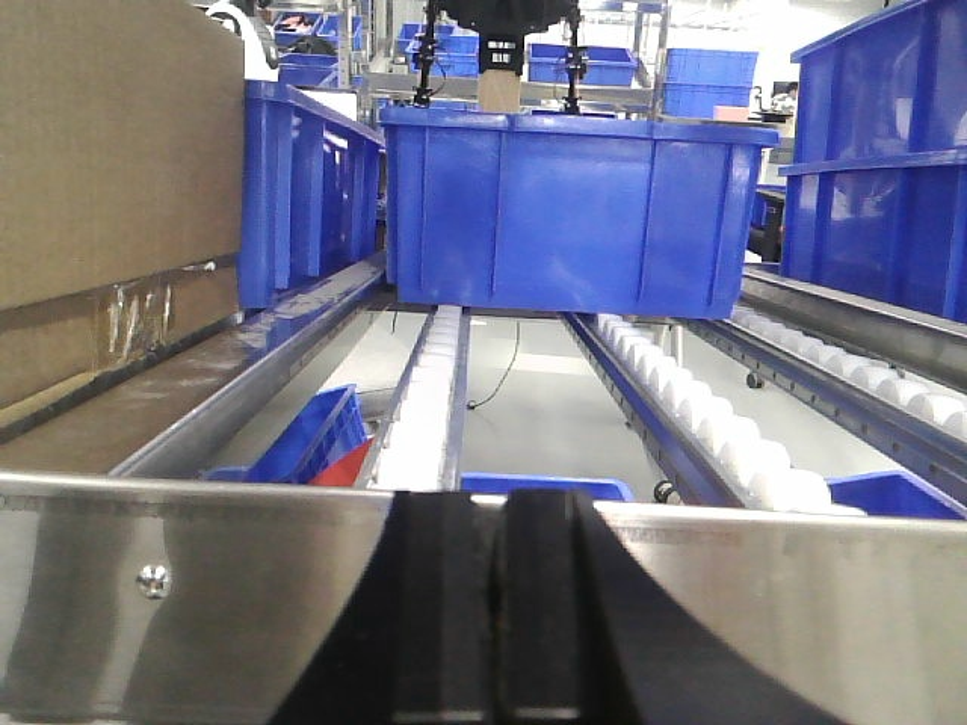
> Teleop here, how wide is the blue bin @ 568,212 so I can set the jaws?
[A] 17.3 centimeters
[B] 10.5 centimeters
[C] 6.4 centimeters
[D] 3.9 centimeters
A
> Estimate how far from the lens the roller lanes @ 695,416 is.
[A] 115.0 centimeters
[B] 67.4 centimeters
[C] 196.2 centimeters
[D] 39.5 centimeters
D
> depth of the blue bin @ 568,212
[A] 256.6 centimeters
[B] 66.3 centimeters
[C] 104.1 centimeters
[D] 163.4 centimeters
B
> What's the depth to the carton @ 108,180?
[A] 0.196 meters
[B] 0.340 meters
B
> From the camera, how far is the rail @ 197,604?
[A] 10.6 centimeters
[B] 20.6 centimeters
B
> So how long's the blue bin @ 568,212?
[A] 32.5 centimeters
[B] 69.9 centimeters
A
